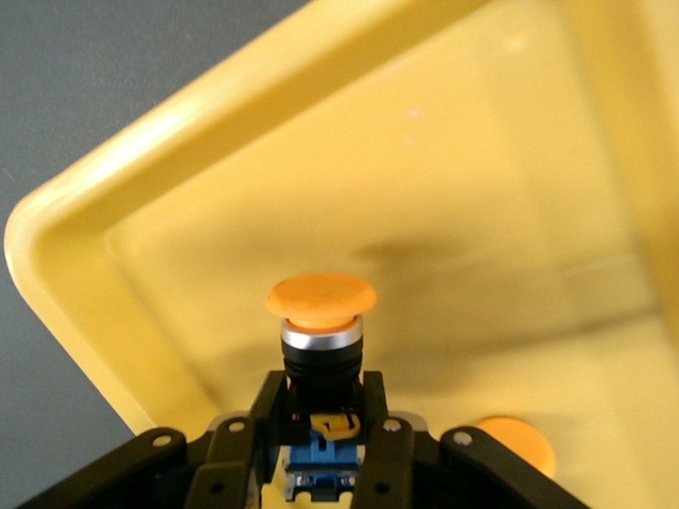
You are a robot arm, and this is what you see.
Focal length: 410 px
For the button at column 318, row 318 versus the yellow tray at column 96, row 240, the deeper object is the yellow tray.
The additional distance from the camera to point column 599, row 98, beyond point column 406, row 429, is 0.028 m.
Point column 236, row 191 appears at a camera distance of 0.178 m.
The photo places point column 30, row 234 at a depth of 0.166 m.
The nearer to the camera, of point column 563, row 466 and point column 27, row 209, is point column 27, row 209.
Going straight from the yellow tray at column 96, row 240 to point column 406, row 429 covers 0.164 m.
